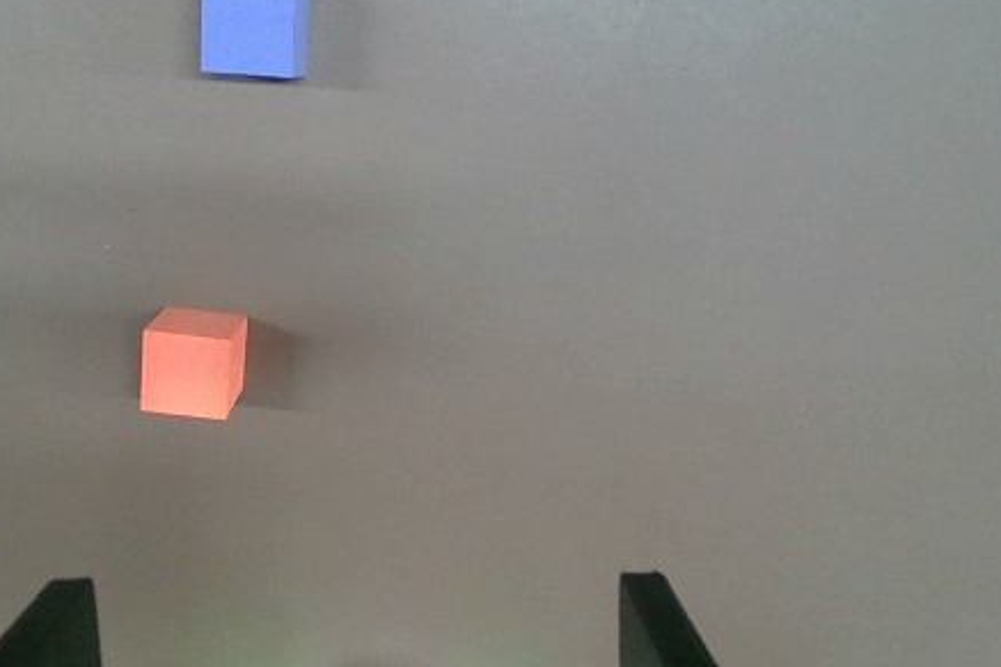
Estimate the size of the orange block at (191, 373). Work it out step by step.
True size ≈ 7.8 cm
Edges: (189, 415), (196, 309)
Apparent size = √((196 − 189)² + (415 − 309)²) = 106 px
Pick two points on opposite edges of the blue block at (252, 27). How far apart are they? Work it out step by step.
True size ≈ 6.7 cm
Edges: (201, 24), (307, 31)
Apparent size = √((307 − 201)² + (31 − 24)²) = 106 px
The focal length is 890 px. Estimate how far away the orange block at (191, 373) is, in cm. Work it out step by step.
Distance from the camera = focal length × true size ÷ apparent size = 890 × 7.8 ÷ 106 = 65.5 cm
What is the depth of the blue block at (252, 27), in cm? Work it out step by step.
Distance from the camera = focal length × true size ÷ apparent size = 890 × 6.7 ÷ 106 = 56.3 cm
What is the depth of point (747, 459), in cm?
68.7
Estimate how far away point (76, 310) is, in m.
0.681
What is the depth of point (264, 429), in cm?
69.9
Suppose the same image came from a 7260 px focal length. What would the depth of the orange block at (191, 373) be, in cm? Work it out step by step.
Distance from the camera = focal length × true size ÷ apparent size = 7260 × 7.8 ÷ 106 = 534.2 cm
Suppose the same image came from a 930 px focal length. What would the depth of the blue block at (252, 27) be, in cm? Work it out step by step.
Distance from the camera = focal length × true size ÷ apparent size = 930 × 6.7 ÷ 106 = 58.8 cm
